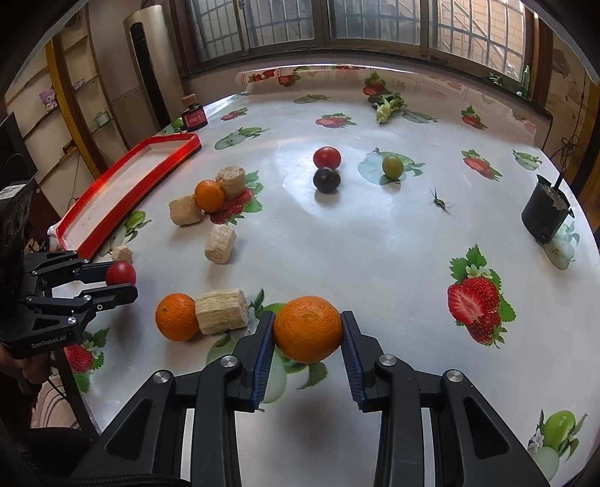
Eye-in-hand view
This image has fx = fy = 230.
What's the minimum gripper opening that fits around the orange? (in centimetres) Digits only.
3.3
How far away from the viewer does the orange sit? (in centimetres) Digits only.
9.9
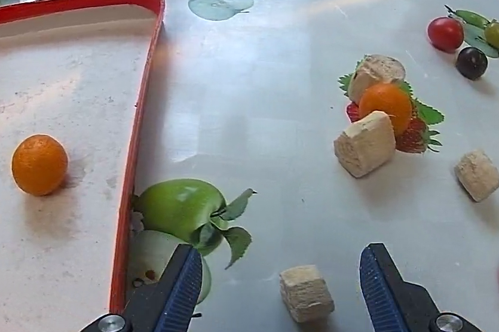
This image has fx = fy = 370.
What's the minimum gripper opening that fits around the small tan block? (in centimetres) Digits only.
2.0
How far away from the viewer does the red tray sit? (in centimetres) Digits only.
23.4
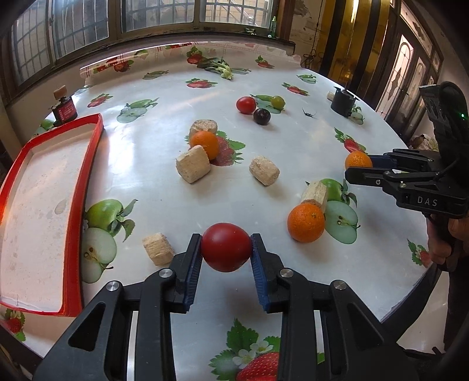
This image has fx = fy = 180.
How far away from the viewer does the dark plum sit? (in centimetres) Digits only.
26.3
